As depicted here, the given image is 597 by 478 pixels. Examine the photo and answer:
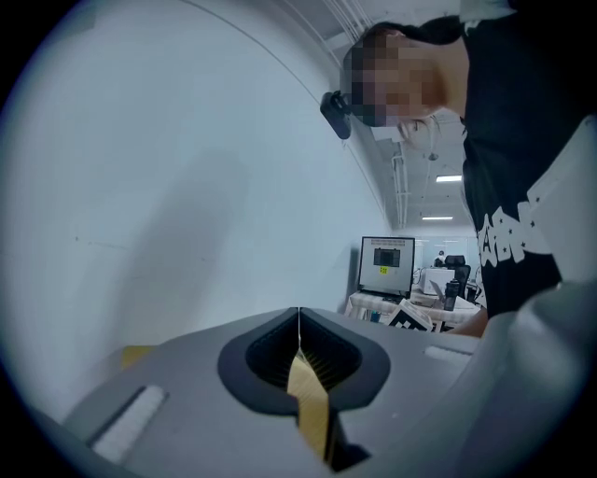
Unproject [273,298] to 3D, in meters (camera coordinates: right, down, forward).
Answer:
(-0.098, 0.245, 0.541)

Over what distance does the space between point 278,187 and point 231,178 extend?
200 millimetres

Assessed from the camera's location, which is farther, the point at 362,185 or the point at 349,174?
the point at 362,185

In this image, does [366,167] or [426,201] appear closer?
[366,167]

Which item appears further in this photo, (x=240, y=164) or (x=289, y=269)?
(x=289, y=269)

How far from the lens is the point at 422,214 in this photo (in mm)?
4571

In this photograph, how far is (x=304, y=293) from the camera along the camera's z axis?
0.696 metres

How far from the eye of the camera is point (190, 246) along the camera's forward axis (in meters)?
0.320

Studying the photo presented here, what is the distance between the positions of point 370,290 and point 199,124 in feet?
4.479

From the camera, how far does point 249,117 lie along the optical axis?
1.370 feet

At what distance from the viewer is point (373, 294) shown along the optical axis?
3.206ft

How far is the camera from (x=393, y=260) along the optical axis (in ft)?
3.073

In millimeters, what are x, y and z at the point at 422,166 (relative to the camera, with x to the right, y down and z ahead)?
(3162, -1823, 2658)

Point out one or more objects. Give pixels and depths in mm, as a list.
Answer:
- monitor (387,265): 957 mm

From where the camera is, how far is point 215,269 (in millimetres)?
373

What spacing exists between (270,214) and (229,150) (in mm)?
265

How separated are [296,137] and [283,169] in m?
0.225

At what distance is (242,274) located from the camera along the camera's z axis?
44.2cm
